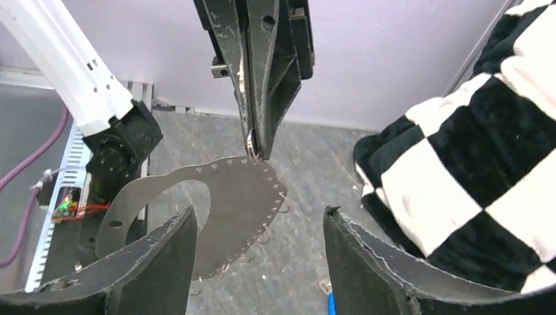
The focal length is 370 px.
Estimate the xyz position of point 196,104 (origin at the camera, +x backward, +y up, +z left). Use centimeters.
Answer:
(-83.6, 11.8, 18.3)

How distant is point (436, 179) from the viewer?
1.946 ft

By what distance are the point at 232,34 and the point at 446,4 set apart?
28.58 inches

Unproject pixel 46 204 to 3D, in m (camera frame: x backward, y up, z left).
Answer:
(-0.496, -0.065, 0.318)

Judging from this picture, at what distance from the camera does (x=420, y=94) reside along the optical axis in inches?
37.37

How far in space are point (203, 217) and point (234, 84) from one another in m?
0.37

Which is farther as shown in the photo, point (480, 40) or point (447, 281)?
point (480, 40)

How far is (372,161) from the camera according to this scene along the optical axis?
28.78 inches

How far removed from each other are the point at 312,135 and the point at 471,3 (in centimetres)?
43.1

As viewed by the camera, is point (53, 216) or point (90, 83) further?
point (53, 216)

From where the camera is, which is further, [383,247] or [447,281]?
[383,247]

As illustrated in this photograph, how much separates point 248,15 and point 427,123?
0.54m

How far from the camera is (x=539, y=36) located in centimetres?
56.2

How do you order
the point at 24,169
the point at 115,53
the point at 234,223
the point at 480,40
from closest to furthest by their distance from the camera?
the point at 234,223
the point at 24,169
the point at 115,53
the point at 480,40

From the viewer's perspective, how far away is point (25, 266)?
1.396ft

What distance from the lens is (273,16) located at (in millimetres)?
222

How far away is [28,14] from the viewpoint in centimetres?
37.1

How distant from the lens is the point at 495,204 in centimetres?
53.6

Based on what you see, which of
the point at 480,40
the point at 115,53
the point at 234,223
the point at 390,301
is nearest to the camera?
the point at 390,301

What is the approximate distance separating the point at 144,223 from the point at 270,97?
36.0cm

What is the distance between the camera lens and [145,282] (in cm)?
8.3

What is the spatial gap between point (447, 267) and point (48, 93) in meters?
0.74

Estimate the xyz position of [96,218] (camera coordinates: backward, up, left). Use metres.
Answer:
(-0.496, -0.084, 0.248)
